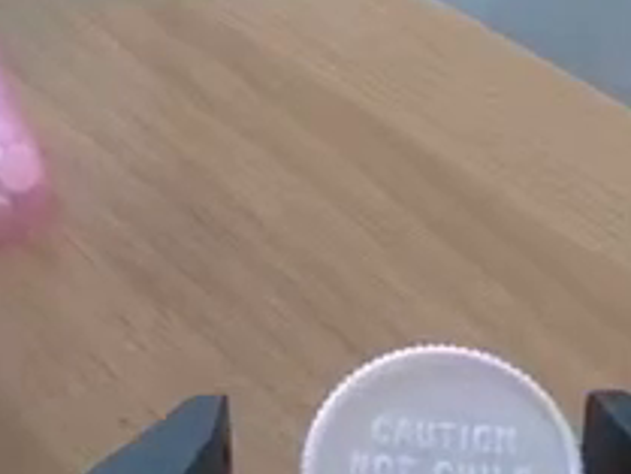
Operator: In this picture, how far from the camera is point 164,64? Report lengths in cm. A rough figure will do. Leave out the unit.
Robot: 19
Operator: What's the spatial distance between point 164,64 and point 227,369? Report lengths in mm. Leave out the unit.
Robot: 67
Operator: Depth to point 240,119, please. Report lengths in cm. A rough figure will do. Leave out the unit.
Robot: 19
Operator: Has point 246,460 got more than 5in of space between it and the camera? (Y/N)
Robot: Y
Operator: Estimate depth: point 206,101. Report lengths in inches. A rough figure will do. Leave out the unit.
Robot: 7
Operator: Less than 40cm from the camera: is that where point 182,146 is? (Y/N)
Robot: Y
